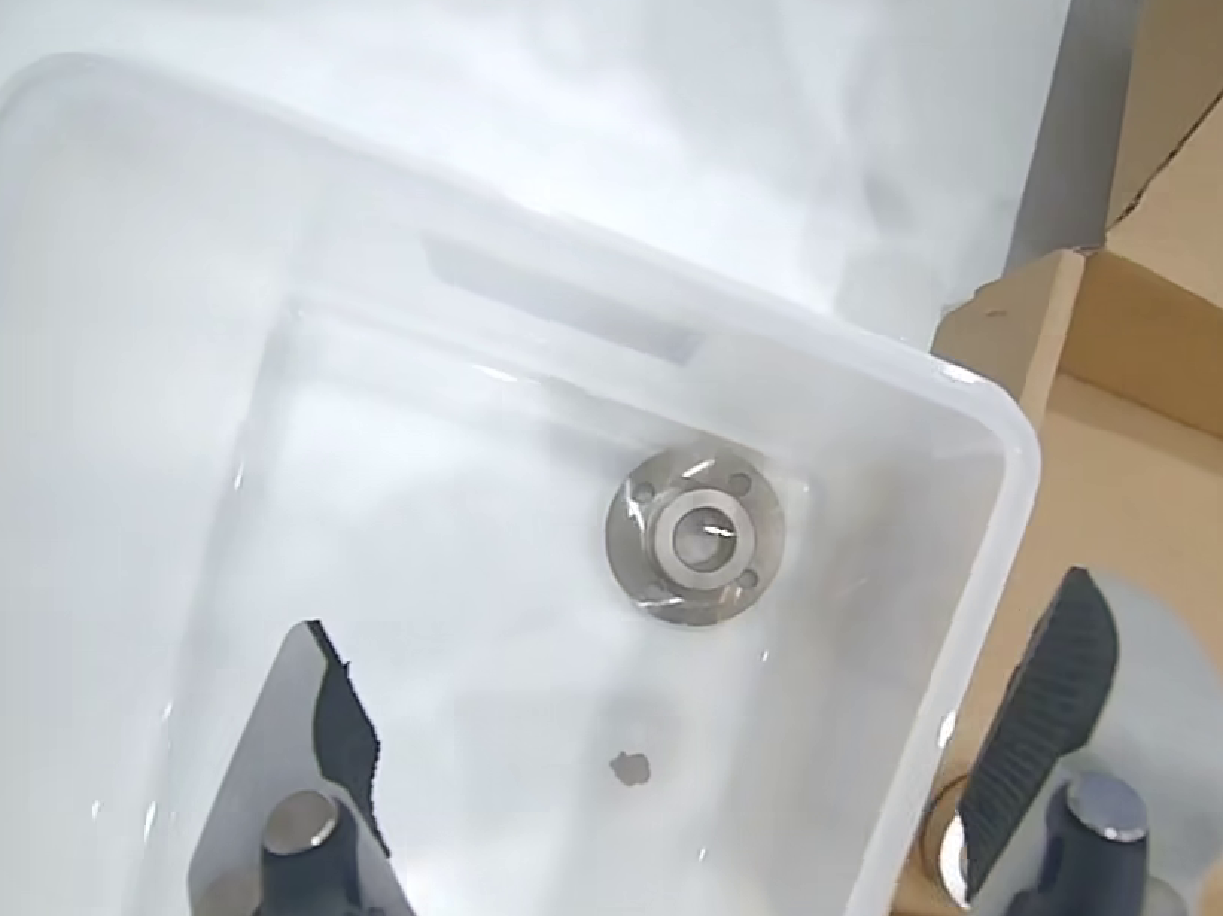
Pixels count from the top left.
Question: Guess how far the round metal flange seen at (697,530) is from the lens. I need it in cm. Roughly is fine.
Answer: 24 cm from the camera.

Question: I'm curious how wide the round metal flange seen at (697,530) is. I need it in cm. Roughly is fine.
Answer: Close to 6 cm.

